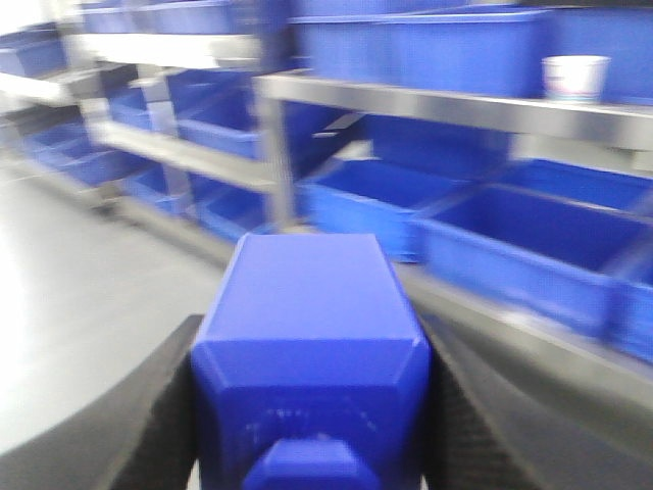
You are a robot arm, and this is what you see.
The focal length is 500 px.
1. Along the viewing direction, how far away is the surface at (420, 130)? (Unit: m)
1.66
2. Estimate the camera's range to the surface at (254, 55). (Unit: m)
1.52
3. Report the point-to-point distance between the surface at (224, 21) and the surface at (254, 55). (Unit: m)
0.24
